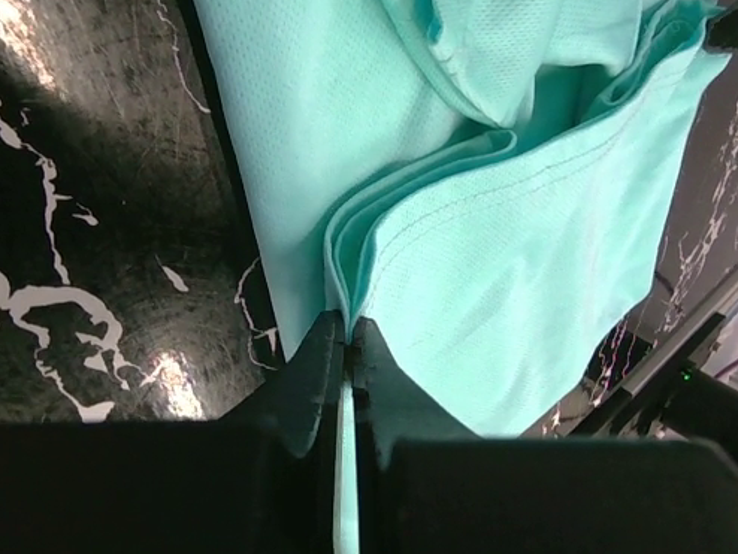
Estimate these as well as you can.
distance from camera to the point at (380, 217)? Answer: 161 millimeters
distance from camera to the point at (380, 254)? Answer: 163 millimeters
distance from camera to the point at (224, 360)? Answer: 166 millimeters
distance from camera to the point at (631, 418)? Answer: 503 millimeters
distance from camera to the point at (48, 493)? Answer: 32 millimeters
